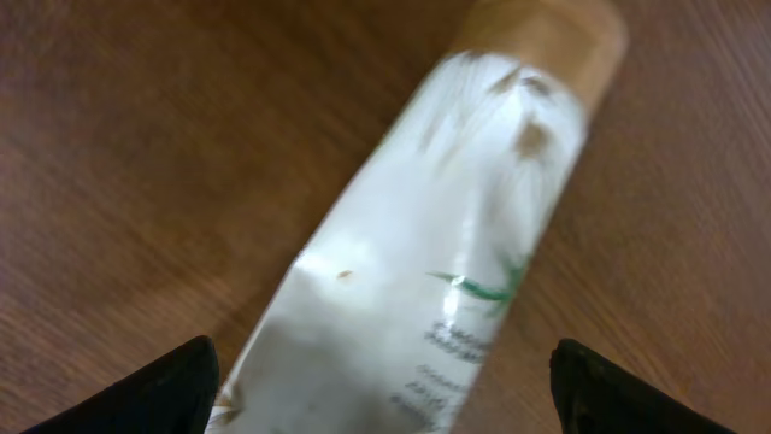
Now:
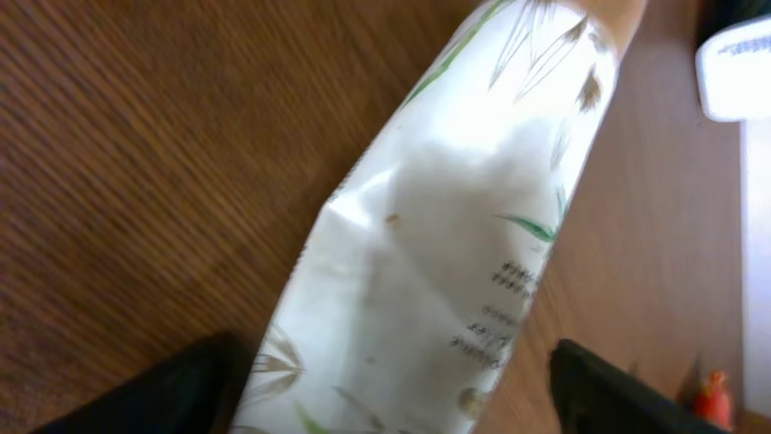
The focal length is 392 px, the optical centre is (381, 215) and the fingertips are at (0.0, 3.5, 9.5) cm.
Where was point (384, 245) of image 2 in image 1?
[337, 299]
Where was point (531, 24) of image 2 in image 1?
[464, 81]
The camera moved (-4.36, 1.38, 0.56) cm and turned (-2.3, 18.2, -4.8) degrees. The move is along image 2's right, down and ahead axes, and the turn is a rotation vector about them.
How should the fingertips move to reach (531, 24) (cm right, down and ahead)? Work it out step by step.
In image 1: (464, 81)
Lens distortion: small
Corrected for the turn = (464, 81) rotated by (2.3, -18.2, 4.8) degrees = (350, 68)
Parallax in x = 350 − 531 = -181 px
Pixels from centre = 350 − 381 = -31 px
Depth = (focal length × move right − pixels from centre × move ahead) ÷ parallax = (392 × (-4.36) − (-31) × 0.56) ÷ (-181) = (-1709.12 − (-17.36)) ÷ (-181) = -1691.76 ÷ (-181) = 9.3 cm
Right of the camera = (x − centre x) × depth ÷ focal length = (531 − 381) × 9.3 ÷ 392 = 3.6 cm
Down from the camera = (y − centre y) × depth ÷ focal length = (24 − 215) × 9.3 ÷ 392 = -4.5 cm
Offset = (right, down, depth) − fingertips = (3.6, -4.5, 9.3) − (0.0, 3.5, 9.5) = (3.6, -8.0, -0.2) cm
Between the fingers? no
